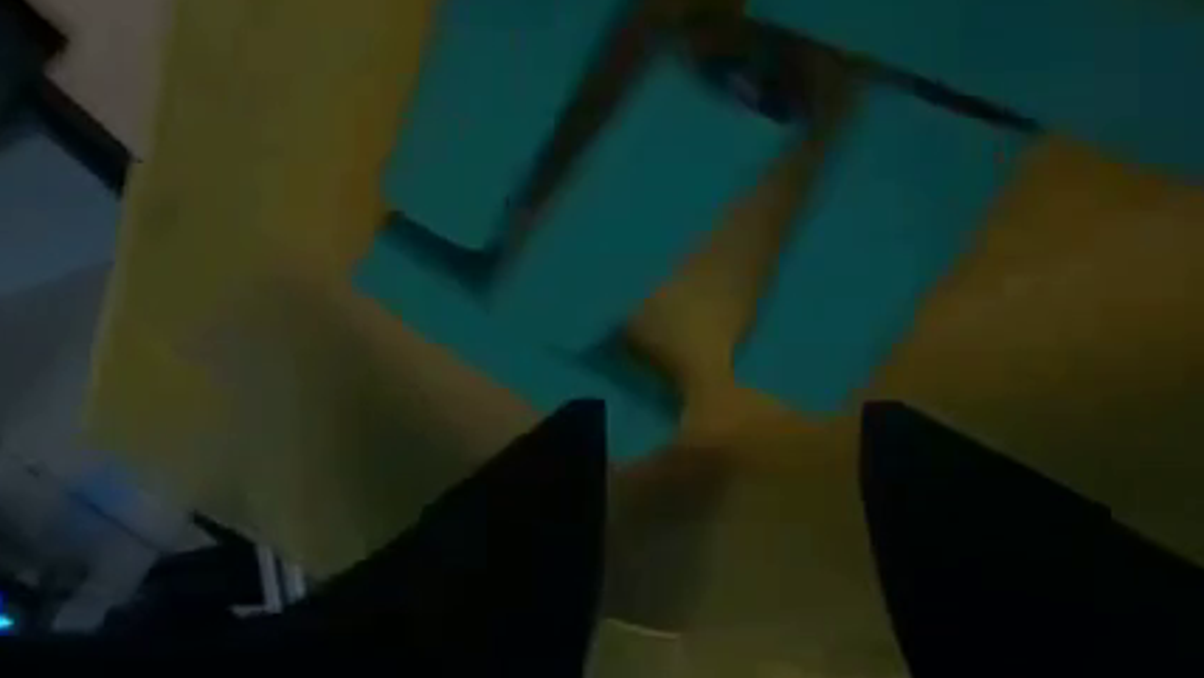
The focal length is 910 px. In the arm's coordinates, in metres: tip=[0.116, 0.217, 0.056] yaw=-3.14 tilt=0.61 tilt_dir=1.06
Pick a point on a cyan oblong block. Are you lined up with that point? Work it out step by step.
Cyan oblong block: at (409, 277)
Spot straight below the gripper: (809, 204)
Gap right in the picture ≈ -0.068 m
Gap up in the picture ≈ -0.033 m
Picture right, in the arm's axes = (cos(yaw), sin(yaw)) = (cos(-3.14), sin(-3.14)) = (-1.000, -0.002)
Picture up, in the arm's axes = (-sin(yaw), cos(yaw)) = (0.002, -1.000)
Move = gap right * picture right + gap up * picture up = -0.068 * (-1.000, -0.002) + (-0.033) * (0.002, -1.000) = (0.068, 0.033) m
New position = tip + move = (0.116, 0.217) + (0.068, 0.033) = (0.184, 0.250) m
Length of the move = sqrt(0.068^2 + 0.033^2) = 0.076 m
Lined up (within 0.02 m)? 0.076 >= 0.02, so no
